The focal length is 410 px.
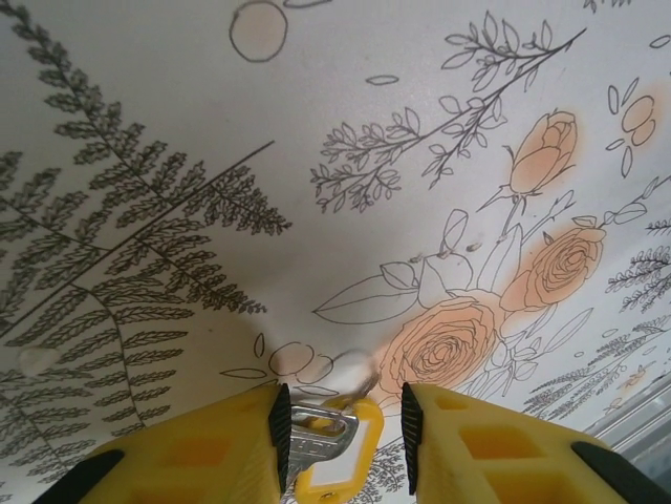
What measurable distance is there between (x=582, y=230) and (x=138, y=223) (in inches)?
4.17

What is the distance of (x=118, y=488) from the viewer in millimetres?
55

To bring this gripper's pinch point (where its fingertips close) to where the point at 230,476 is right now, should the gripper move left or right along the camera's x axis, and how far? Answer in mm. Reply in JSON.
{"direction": "left", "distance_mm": 17}

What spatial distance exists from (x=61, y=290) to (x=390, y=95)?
2.54 inches

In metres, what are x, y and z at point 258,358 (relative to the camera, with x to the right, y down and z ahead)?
(-0.018, 0.024, 0.091)

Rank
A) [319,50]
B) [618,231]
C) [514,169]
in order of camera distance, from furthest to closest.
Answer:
1. [618,231]
2. [514,169]
3. [319,50]

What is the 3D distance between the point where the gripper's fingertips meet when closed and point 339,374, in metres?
0.010

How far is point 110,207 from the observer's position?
0.208ft

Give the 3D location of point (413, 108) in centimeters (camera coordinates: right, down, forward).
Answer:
(1.3, -2.6, 7.3)

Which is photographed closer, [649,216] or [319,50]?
[319,50]

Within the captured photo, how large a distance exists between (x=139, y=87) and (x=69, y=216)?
0.023m

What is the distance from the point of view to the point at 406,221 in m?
0.085

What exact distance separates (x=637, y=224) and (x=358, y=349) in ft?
0.289

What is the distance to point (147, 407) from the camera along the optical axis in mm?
87

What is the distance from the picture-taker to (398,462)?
0.452ft

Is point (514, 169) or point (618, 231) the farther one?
point (618, 231)

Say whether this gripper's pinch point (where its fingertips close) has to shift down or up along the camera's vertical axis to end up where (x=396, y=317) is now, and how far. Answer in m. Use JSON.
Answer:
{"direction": "up", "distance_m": 0.019}

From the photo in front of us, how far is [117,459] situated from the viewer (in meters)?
0.062

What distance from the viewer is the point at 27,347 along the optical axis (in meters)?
0.070

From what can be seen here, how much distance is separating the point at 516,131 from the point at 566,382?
0.365 feet

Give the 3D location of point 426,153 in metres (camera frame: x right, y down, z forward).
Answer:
(0.017, -0.019, 0.079)

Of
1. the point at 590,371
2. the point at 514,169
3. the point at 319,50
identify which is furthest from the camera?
the point at 590,371

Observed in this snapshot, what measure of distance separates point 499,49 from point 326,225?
45 mm

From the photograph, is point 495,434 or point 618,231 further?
point 618,231

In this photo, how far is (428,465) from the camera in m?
0.072

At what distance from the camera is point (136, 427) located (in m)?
0.089

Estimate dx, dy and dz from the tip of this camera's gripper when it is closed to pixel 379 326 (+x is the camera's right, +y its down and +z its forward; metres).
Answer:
(0.008, -0.017, 0.005)
